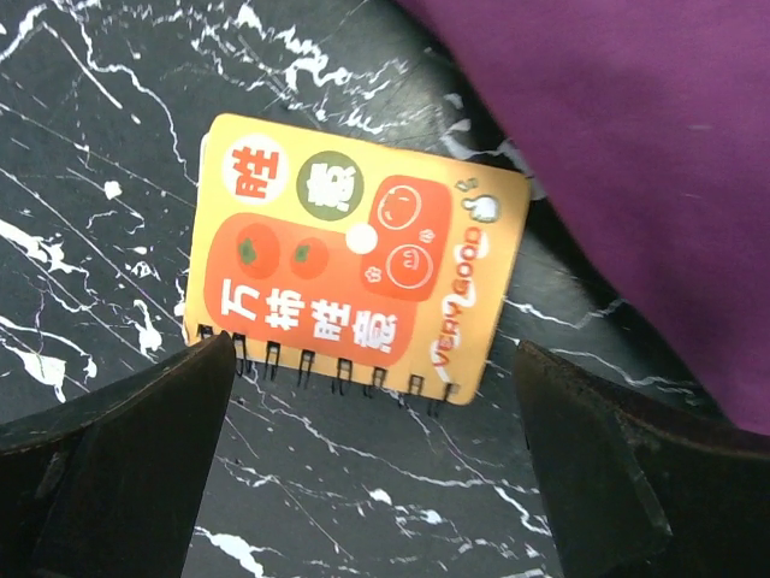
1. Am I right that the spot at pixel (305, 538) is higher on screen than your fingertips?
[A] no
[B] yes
[A]
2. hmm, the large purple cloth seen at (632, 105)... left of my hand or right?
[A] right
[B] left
[A]
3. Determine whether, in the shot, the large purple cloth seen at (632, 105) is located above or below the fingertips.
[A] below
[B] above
[B]
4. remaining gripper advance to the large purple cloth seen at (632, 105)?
1.0 cm.
